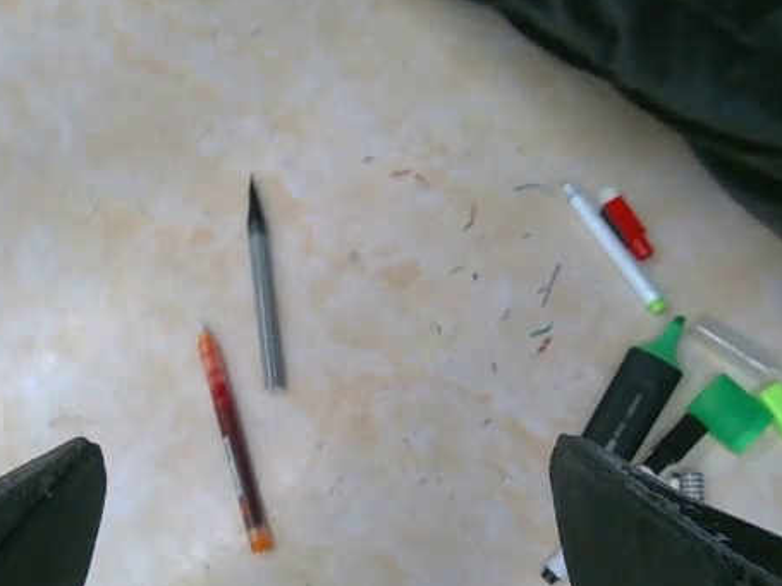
To line up with the green cap at (734,416), the gripper must shift right.
The axial distance from the jaws to the black marker at (648,375) is 13.9cm.
The white pen at (653,301) is located 27.5cm from the end effector's fingertips.
Only counting the approach direction, the green cap at (734,416) is forward of the fingertip plane by 12.0cm.
The red cap at (617,210) lies ahead of the gripper tips, along the gripper axis, by 21.9cm.
